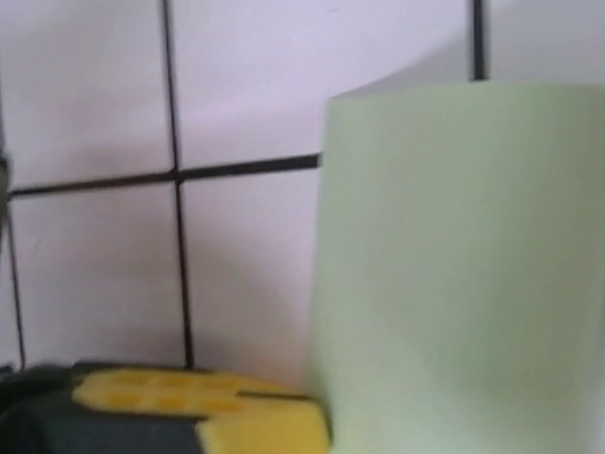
Quick one: depth of the paper near <473, 275>?
Answer:
about 0.146 meters
Compared with the spot at pixel <334, 314>, is the spot at pixel <102, 163> closer to the camera? Yes or no?
Answer:
no
Is the spot at pixel <395, 293> nearer the camera than the spot at pixel <534, 99>, or is it the reverse?
Answer:
the spot at pixel <534, 99>
Camera distance of the spot at pixel <372, 351>?
Answer:
about 0.163 meters
How far away from the viewer does the spot at pixel <377, 417> sit?
Answer:
about 0.163 meters
